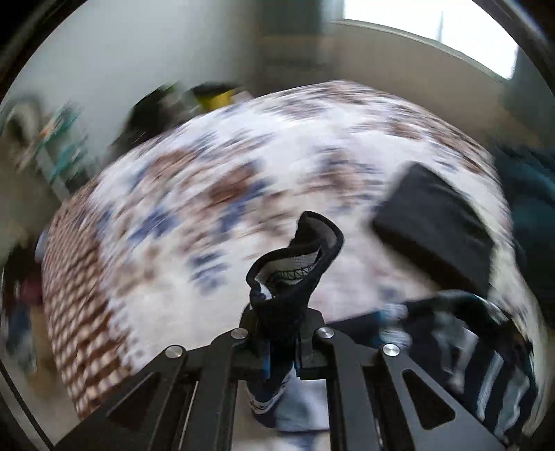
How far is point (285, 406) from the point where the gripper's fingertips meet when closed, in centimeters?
14.4

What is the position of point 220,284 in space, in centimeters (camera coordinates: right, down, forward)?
(-7.2, 6.2, 25.3)

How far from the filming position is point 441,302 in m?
0.236

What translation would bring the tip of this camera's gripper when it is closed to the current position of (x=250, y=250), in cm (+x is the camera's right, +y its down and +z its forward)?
(-3.7, -1.3, 15.5)

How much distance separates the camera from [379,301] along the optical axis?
0.250 meters

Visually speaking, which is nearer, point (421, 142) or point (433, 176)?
point (433, 176)

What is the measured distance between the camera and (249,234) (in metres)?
0.302

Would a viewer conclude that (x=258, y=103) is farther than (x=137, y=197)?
Yes

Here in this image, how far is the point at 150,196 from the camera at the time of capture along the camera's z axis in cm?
35.6

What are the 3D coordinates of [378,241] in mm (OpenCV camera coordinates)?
(158, 11, 306)

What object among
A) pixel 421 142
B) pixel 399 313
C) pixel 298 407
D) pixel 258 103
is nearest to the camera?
pixel 298 407

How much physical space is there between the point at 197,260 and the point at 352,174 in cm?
33.1

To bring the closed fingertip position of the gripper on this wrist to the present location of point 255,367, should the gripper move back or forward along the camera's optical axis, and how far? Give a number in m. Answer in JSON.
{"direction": "back", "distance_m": 0.063}

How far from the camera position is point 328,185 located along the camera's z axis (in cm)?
37.3

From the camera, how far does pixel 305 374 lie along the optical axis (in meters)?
0.068

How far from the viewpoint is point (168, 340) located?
0.200 m

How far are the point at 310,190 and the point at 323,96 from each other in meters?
0.661

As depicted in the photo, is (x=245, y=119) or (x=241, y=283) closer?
(x=241, y=283)

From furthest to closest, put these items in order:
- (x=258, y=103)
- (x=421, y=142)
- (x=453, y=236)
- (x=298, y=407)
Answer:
(x=258, y=103) > (x=421, y=142) > (x=453, y=236) > (x=298, y=407)

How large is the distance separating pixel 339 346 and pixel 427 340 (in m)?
0.247

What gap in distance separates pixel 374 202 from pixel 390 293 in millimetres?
171

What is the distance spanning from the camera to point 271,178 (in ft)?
1.246

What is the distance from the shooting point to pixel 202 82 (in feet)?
4.434

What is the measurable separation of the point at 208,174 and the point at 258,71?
1.876 m

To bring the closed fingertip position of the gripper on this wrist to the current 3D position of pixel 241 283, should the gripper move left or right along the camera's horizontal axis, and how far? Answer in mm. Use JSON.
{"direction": "left", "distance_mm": 45}

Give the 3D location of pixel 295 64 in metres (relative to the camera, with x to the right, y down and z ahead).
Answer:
(0.144, -1.369, 1.293)

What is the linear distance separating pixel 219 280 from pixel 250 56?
2064mm
